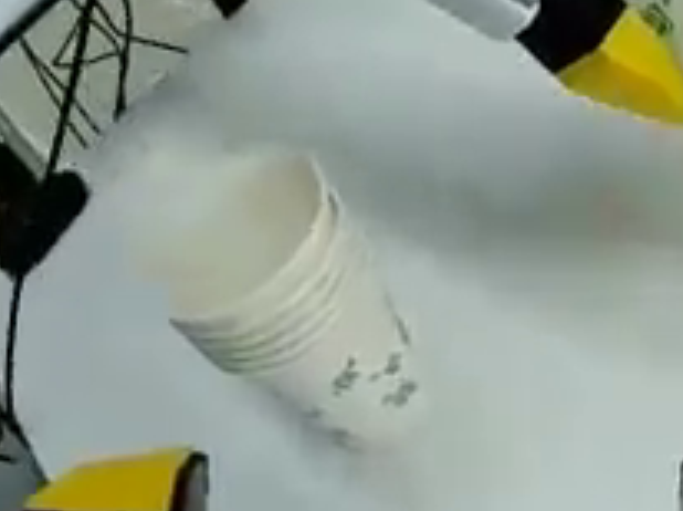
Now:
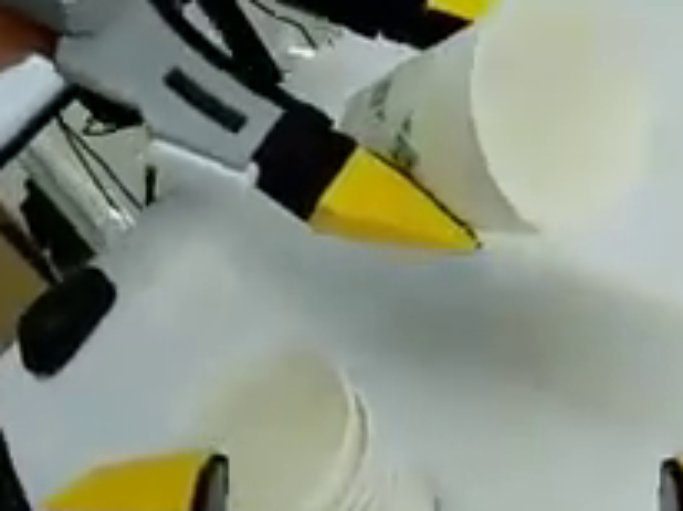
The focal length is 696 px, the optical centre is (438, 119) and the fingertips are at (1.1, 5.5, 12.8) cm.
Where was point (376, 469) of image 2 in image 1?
[344, 252]
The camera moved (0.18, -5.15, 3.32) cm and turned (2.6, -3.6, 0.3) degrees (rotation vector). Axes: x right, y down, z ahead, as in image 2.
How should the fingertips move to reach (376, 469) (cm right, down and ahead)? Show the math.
In image 1: (344, 252)
Lens distortion: too large to triangulate
Estimated depth ≈ 19.0 cm
Right of the camera ≈ -1.9 cm
Down from the camera ≈ 10.5 cm
From the fingertips = (right, down, depth) − fingertips = (-1.9, 10.5, 19.0) − (1.1, 5.5, 12.8) = (-3.0, 5.0, 6.2) cm
Would the fingertips close on that exact spot? no
